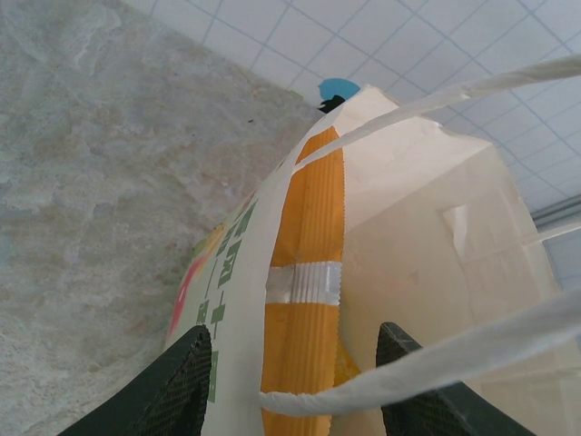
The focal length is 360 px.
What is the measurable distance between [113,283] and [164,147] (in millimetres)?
164

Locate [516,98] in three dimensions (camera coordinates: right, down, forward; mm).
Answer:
(376, -201, 584)

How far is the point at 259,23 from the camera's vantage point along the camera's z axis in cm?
49.4

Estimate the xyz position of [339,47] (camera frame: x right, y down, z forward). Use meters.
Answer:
(0.073, -0.253, 0.521)

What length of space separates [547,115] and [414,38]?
0.304 m

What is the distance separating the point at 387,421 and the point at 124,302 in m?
0.290

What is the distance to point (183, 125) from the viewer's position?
0.429 metres

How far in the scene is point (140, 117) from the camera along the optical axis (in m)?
0.401

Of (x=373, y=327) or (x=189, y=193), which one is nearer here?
(x=373, y=327)

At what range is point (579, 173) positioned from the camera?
74.1 cm

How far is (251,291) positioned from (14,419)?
0.832 feet

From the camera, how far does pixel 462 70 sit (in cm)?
54.4

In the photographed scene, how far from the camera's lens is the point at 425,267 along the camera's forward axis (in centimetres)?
24.8

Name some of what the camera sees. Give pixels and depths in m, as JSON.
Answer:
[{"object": "loop handle", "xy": [436, 364], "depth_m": 0.068}]

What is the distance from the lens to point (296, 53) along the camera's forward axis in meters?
0.532

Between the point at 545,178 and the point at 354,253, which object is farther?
the point at 545,178

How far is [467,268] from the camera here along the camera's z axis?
8.86 inches
